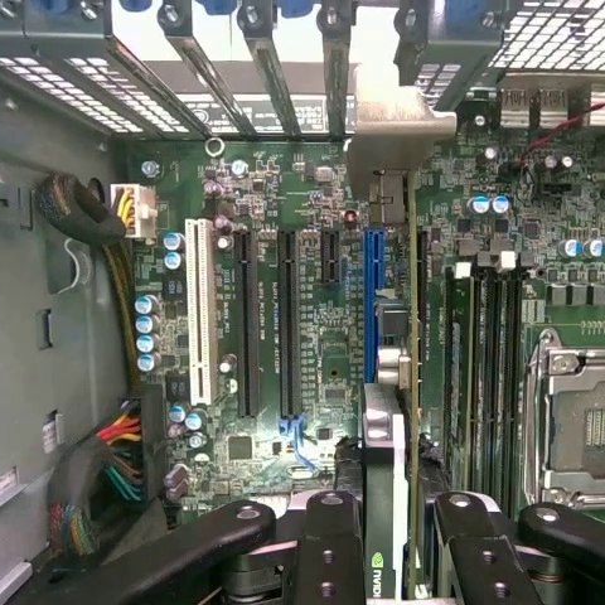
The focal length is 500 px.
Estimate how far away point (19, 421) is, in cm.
16.5
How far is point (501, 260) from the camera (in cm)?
22.7
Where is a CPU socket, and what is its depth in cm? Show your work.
Position in the image: (596, 419)
Edge pixels: (593, 509), (600, 347)
Span in pixels = sqrt((600 - 593)**2 + (509 - 347)**2) = 162 px
Actual span ~ 8.5 cm
Distance from the camera = focal length * actual span / span in pixels = 500 * 8.5 / 162 = 26.2 cm
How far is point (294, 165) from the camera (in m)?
0.236
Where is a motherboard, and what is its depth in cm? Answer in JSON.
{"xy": [571, 257], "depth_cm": 24.5}
